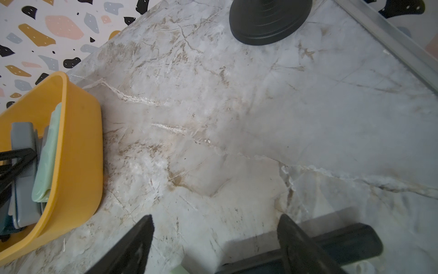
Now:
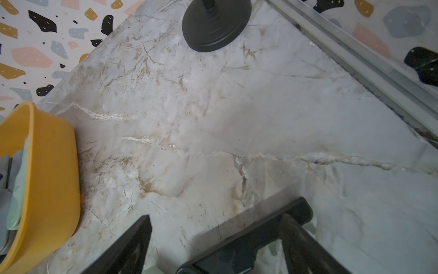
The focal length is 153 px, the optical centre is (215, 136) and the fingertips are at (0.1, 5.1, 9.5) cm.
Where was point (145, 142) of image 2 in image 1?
[177, 132]
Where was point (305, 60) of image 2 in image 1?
[375, 70]
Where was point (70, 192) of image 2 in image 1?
[94, 171]
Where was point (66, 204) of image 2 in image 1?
[91, 184]
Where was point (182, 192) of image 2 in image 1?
[216, 192]
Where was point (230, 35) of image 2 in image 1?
[285, 31]
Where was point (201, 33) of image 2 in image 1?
[250, 24]
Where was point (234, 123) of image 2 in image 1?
[283, 128]
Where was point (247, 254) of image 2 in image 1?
out of view
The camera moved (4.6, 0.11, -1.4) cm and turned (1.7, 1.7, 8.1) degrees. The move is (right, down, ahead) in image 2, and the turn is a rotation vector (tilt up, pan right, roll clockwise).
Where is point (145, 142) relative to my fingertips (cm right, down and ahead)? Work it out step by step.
In image 1: (177, 132)
Lens distortion: small
Corrected for the turn = (177, 132) rotated by (-1.7, -1.7, -8.1) degrees = (172, 142)
Disparity in x = 172 - 145 = 27 px
Pixels from centre = 172 - 215 = -43 px
Depth = (focal length * move right - pixels from centre * move ahead) / disparity = (153 * 4.6 - (-43) * (-1.4)) / 27 = (703.8 - 60.2) / 27 = 643.6 / 27 = 23.8 cm
Right of the camera: about -11.0 cm
Down from the camera: about 0.8 cm
Offset = (right, down, depth) - fingertips = (-11.0, 0.8, 23.8) - (0.1, 5.1, 9.5) = (-11.1, -4.3, 14.3) cm
Between the fingers? no
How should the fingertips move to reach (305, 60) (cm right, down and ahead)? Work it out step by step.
In image 1: (375, 70)
Lens distortion: small
Corrected for the turn = (375, 70) rotated by (-1.7, -1.7, -8.1) degrees = (354, 57)
Disparity in x = 354 - 305 = 49 px
Pixels from centre = 354 - 215 = 139 px
Depth = (focal length * move right - pixels from centre * move ahead) / disparity = (153 * 4.6 - 139 * (-1.4)) / 49 = (703.8 - (-194.6)) / 49 = 898.4 / 49 = 18.3 cm
Right of the camera: about 10.7 cm
Down from the camera: about -8.4 cm
Offset = (right, down, depth) - fingertips = (10.7, -8.4, 18.3) - (0.1, 5.1, 9.5) = (10.6, -13.5, 8.8) cm
Between the fingers? no
